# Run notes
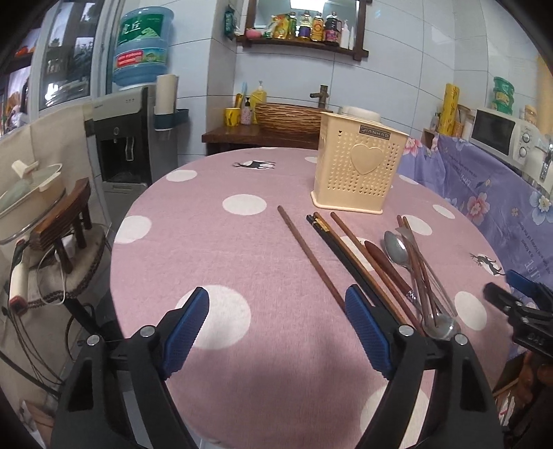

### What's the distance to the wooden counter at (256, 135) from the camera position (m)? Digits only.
0.848

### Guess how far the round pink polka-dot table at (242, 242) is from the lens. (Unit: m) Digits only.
0.259

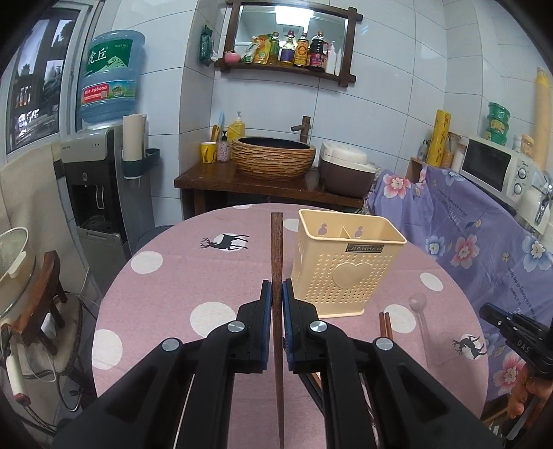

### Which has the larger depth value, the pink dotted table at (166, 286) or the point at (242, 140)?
point at (242, 140)

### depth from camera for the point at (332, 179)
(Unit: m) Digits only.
0.784

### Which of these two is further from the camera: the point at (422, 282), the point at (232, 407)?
point at (422, 282)

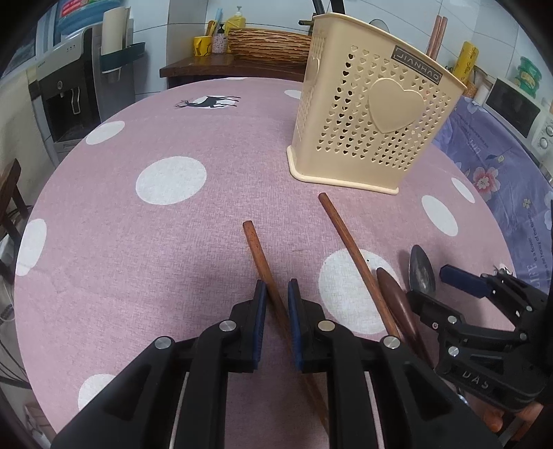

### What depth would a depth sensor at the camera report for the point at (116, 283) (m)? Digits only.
0.111

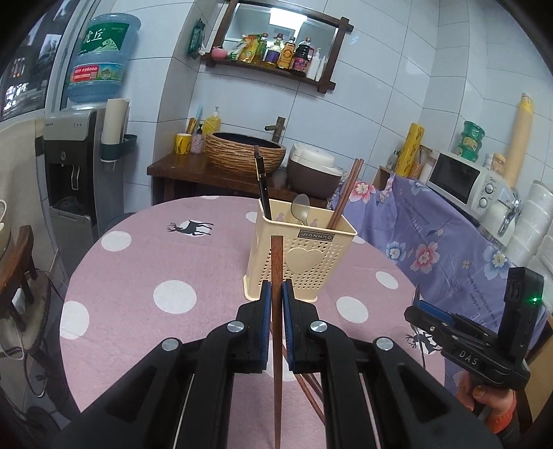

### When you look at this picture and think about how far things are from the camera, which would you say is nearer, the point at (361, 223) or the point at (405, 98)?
point at (361, 223)

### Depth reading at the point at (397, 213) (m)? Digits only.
1.033

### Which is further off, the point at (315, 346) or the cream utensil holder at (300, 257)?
cream utensil holder at (300, 257)

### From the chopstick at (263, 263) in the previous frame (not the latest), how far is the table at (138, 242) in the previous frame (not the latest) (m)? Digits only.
0.094

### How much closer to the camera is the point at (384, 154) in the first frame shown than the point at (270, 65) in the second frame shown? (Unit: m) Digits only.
0.547

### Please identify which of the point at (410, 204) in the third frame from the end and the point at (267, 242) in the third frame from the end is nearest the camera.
point at (267, 242) in the third frame from the end

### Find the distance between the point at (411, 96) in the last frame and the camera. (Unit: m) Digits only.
1.028

